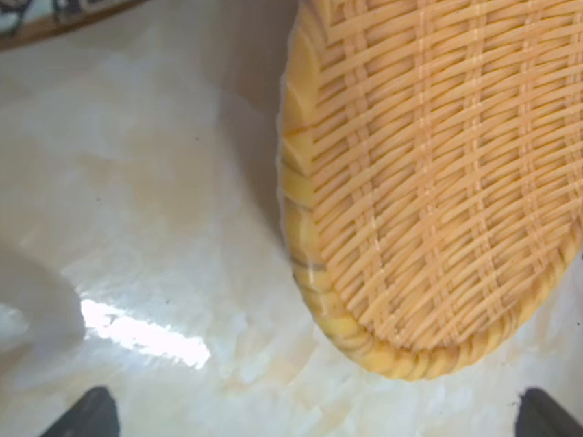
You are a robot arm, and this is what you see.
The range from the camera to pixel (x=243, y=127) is 11.7 centimetres.
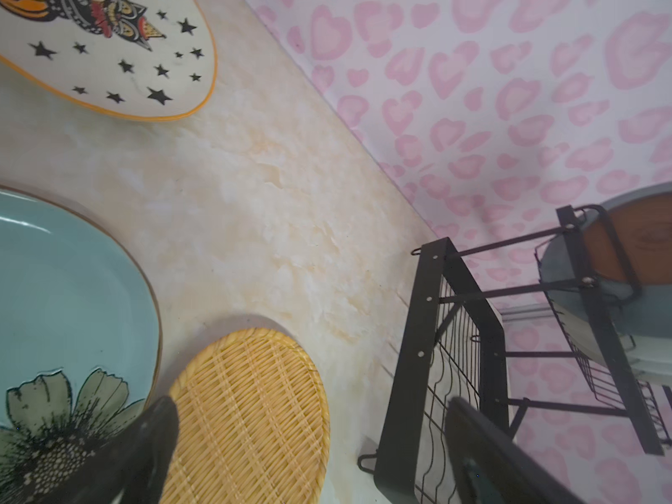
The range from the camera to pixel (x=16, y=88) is 19.0 centimetres.
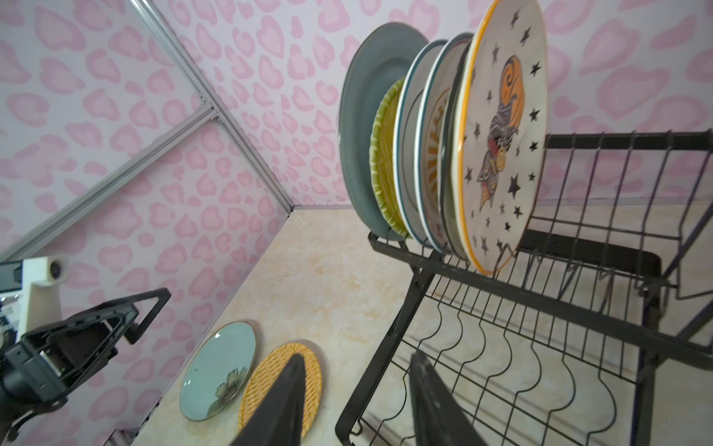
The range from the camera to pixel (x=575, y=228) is 46.5 centimetres.
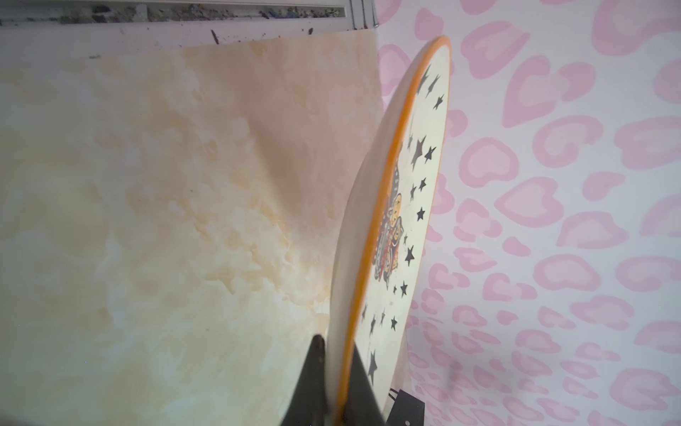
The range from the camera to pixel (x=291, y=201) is 21.6 centimetres.
